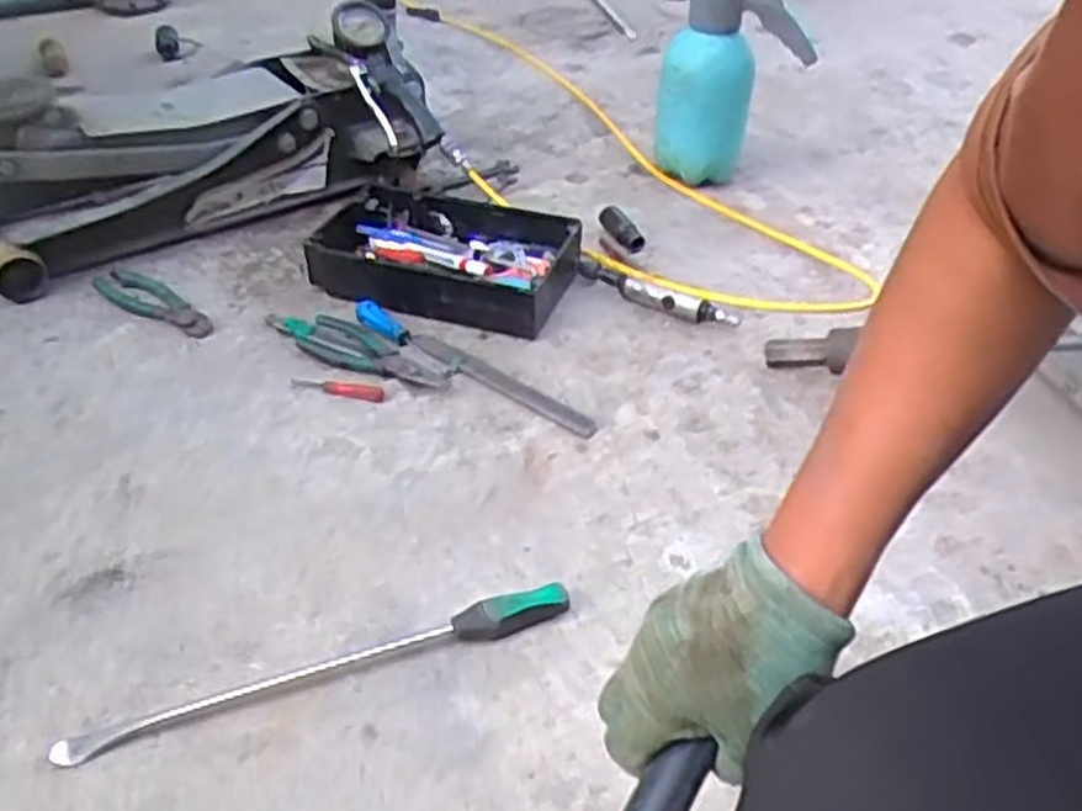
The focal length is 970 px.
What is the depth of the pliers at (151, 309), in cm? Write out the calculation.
Opposite edges: (92, 280), (213, 328)
Physical span across the line of sight: about 15.0 cm
Span in the image = sqrt((213 - 92)^2 + (328 - 280)^2) = 130 px
Distance = focal length * physical span / span in the image = 970 * 15.0 / 130 = 111.9 cm
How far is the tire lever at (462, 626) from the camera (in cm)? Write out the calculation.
Opposite edges: (49, 751), (568, 597)
Physical span across the line of sight: about 40.5 cm
Span in the image = sqrt((568 - 49)^2 + (751 - 597)^2) = 541 px
Distance = focal length * physical span / span in the image = 970 * 40.5 / 541 = 72.6 cm
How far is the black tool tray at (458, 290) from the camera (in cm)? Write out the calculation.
Opposite edges: (313, 231), (572, 282)
Physical span across the line of sight: about 32.1 cm
Span in the image = sqrt((572 - 313)^2 + (282 - 231)^2) = 264 px
Distance = focal length * physical span / span in the image = 970 * 32.1 / 264 = 117.9 cm
